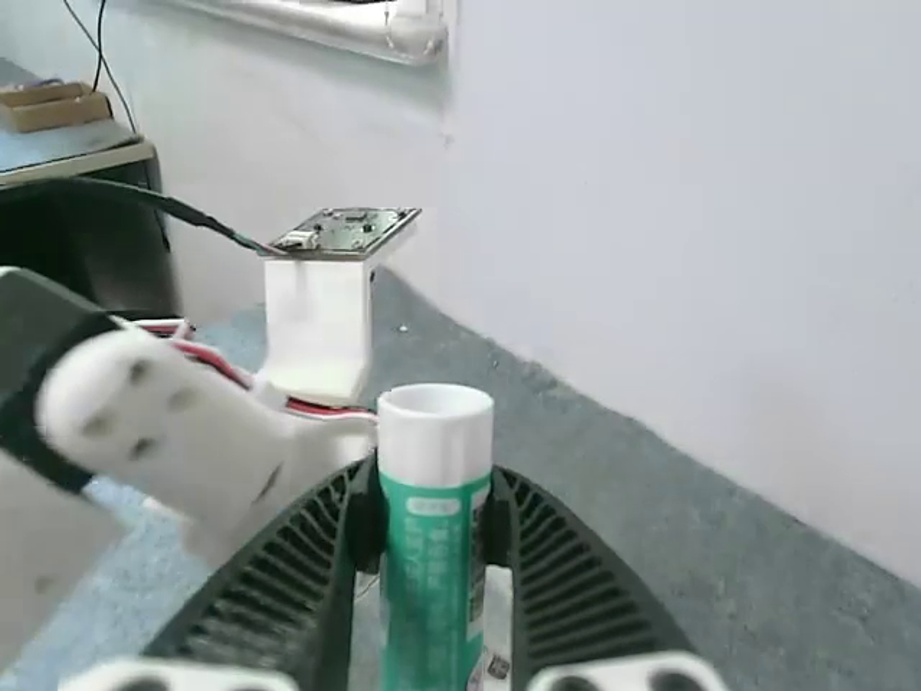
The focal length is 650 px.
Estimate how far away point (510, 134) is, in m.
0.53
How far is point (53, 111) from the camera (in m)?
1.15
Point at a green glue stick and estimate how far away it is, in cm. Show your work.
Position in the image: (433, 553)
Endpoints: (386, 536), (481, 536)
Size in the image = 481 - 386 = 95 px
True size: about 1.7 cm
Depth = focal length * true size / size in the image = 650 * 1.7 / 95 = 11.6 cm
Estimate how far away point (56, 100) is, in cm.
118.5
